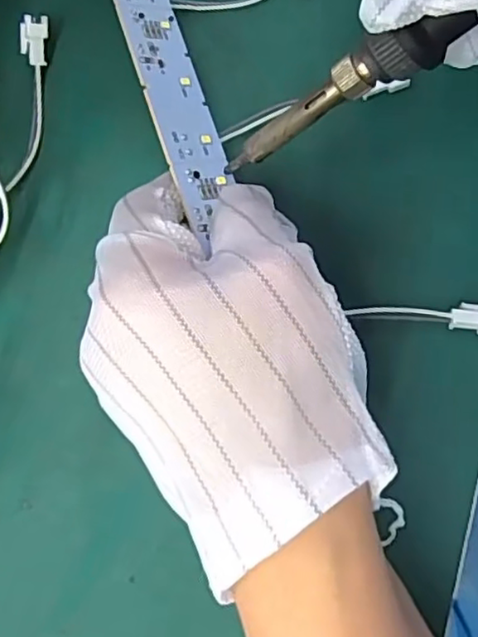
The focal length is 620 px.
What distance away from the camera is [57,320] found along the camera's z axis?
245 millimetres

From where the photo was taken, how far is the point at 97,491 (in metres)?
0.247

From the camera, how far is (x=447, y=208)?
235mm

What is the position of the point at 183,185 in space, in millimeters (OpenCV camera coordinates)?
(-19, -46, 209)

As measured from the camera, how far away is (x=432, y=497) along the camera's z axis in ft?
0.779

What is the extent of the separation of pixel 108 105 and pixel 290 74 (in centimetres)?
7.3

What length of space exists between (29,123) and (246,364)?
0.464 feet

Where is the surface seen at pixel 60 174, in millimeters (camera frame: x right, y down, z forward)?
(-70, -58, 243)

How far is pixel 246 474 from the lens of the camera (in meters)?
0.159

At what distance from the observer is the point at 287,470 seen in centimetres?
15.5

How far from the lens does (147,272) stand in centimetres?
17.1

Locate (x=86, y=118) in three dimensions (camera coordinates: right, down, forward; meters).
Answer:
(-0.060, -0.081, 0.241)

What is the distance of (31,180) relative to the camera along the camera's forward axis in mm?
243

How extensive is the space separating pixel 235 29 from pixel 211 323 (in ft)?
0.448

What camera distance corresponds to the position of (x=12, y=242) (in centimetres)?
24.3

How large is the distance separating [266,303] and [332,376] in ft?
0.081
